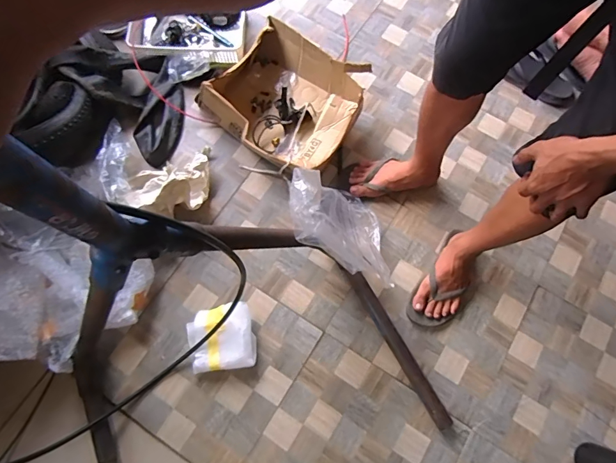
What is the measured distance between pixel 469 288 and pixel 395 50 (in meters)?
0.752

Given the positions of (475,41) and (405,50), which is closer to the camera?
(475,41)

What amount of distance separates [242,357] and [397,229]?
50.5 cm

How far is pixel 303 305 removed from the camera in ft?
3.284

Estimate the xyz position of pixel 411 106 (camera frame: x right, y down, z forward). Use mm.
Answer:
(302, -365, 1184)

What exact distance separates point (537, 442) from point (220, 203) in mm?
941

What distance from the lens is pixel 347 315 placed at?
0.994 meters

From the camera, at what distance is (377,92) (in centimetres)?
120.3

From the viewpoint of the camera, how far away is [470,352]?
97.1 centimetres

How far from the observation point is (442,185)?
1110 millimetres

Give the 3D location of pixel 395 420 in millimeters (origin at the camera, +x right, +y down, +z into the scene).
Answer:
(200, 429, 920)

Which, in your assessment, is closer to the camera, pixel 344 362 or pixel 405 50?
pixel 344 362

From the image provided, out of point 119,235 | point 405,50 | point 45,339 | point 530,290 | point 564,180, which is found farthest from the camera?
point 405,50

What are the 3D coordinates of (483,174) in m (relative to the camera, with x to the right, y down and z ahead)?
(0.487, -0.157, 1.124)

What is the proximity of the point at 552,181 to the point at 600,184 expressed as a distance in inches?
2.23

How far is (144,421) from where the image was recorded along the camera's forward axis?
90.9 cm

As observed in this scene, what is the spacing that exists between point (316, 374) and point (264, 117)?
69.4cm

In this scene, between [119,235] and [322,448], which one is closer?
[119,235]

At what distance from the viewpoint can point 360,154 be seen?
113.0cm

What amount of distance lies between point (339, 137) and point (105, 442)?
874 millimetres

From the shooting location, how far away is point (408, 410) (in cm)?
92.8

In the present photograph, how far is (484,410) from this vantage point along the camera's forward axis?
0.926m

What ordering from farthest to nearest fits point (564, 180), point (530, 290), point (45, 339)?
point (530, 290) > point (45, 339) > point (564, 180)
